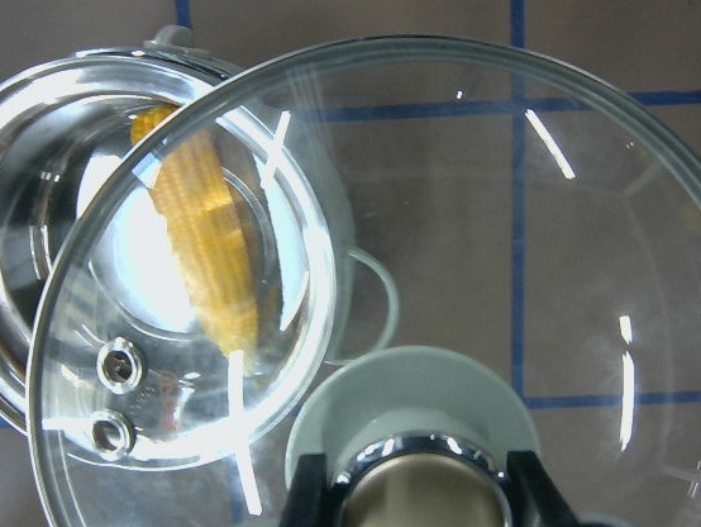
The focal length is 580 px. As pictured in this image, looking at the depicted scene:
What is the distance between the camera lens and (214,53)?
0.439 metres

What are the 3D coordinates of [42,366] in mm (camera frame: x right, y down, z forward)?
(-110, 37, 213)

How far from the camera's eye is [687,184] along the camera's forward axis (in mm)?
210

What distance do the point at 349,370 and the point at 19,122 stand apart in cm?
29.5

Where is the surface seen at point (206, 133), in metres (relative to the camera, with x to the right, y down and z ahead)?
(-0.053, -0.048, 0.218)

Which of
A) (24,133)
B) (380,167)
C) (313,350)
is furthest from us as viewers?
(380,167)

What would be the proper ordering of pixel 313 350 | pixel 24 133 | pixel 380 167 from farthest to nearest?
pixel 380 167, pixel 24 133, pixel 313 350

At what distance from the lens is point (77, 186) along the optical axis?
0.413 meters

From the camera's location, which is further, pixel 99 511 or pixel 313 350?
pixel 313 350

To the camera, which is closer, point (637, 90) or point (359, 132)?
point (359, 132)

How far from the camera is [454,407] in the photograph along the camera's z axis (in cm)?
16.0

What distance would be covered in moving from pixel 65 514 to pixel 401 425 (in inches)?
5.35

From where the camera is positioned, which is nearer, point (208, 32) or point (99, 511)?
point (99, 511)

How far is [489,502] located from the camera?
0.437 feet

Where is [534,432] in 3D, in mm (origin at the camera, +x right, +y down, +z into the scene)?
(51, 47, 160)

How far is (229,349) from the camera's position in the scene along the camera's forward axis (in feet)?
0.986

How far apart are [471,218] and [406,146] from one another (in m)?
0.073

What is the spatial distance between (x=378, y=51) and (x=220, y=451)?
0.608 feet

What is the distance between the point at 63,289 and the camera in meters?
0.214

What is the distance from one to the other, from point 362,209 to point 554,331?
0.175 metres

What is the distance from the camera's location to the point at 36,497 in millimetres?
533

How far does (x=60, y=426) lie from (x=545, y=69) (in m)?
0.216

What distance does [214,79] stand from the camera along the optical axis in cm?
32.7
